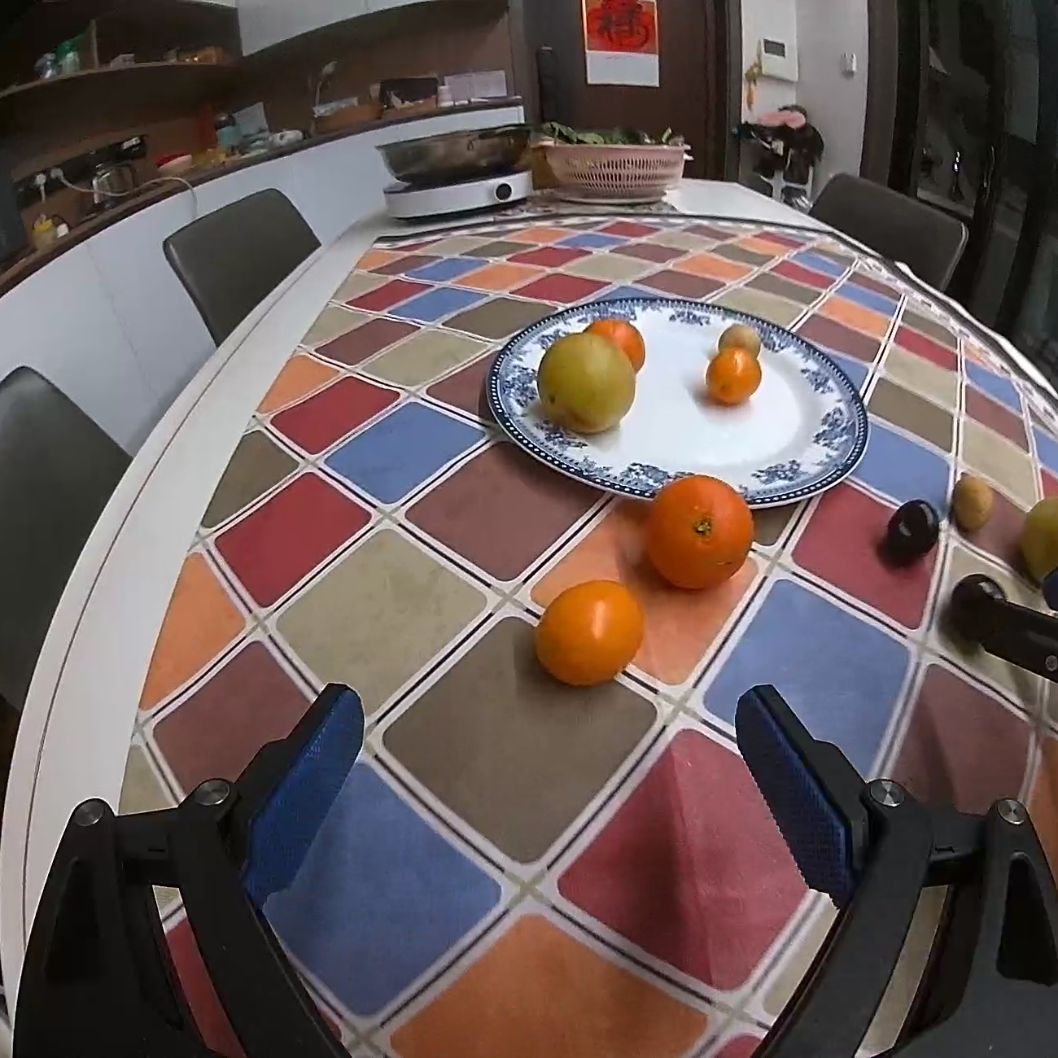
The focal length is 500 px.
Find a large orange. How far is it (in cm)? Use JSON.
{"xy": [701, 523], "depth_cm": 16.4}
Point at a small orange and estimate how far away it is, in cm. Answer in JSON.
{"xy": [588, 637], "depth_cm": 14.9}
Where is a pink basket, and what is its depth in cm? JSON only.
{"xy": [588, 170], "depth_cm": 58.6}
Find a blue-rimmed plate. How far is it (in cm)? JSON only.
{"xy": [797, 439], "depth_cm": 23.6}
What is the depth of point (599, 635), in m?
0.149
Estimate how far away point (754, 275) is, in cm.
41.6
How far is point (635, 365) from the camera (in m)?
0.263
